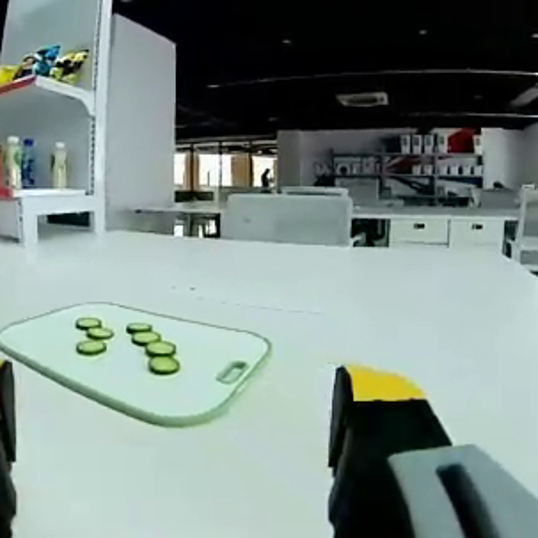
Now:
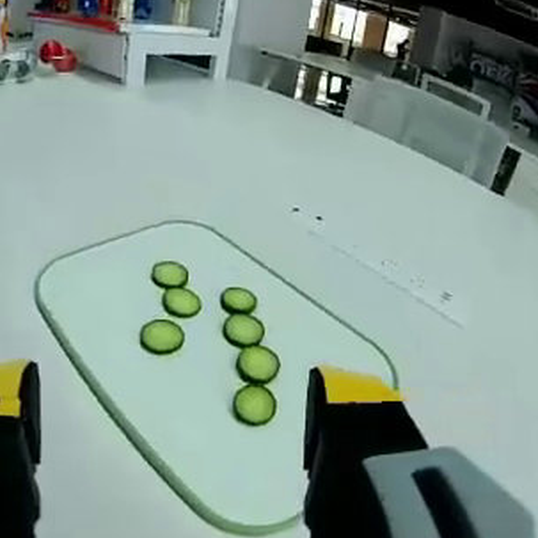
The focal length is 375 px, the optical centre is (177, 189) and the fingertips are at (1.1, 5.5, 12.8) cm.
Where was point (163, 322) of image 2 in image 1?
[90, 341]
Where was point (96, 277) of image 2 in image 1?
[38, 330]
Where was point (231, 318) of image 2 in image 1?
[136, 334]
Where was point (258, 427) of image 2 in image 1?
[170, 374]
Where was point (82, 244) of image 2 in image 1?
[23, 317]
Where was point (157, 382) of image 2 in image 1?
[94, 366]
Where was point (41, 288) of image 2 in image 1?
[0, 339]
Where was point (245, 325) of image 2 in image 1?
[147, 335]
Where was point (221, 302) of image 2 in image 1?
[127, 329]
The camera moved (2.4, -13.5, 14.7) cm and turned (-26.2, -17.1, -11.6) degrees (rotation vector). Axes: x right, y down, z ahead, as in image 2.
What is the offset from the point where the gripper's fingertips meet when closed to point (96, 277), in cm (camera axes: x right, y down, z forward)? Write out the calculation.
Match in image 1: (38, 330)
Lens distortion: too large to triangulate
Estimated depth ≈ 32.0 cm
Right of the camera ≈ -7.2 cm
Down from the camera ≈ 7.8 cm
From the fingertips = (right, down, depth) - fingertips = (-7.2, 7.8, 32.0) - (1.1, 5.5, 12.8) = (-8.3, 2.3, 19.2) cm
Would closing now pinch that exact spot? no
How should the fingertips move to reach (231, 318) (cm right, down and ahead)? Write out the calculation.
Match in image 1: (136, 334)
Lens distortion: small
Without the rotation = (136, 334) rotated by (26.2, 17.1, 11.6) degrees = (239, 157)
Disparity in y = 157 - 318 = -161 px
Pixels from centre = 157 - 189 = -32 px
Depth = (focal length * move down - pixels from centre * move ahead) / disparity = (375 * (-13.5) - (-32) * 14.7) / (-161) = (-5062.5 - (-470.4)) / (-161) = -4592.1 / (-161) = 28.5 cm
Right of the camera ≈ 4.3 cm
Down from the camera ≈ 10.3 cm
From the fingertips = (right, down, depth) - fingertips = (4.3, 10.3, 28.5) - (1.1, 5.5, 12.8) = (3.2, 4.8, 15.7) cm
Would closing now pinch that exact spot? no
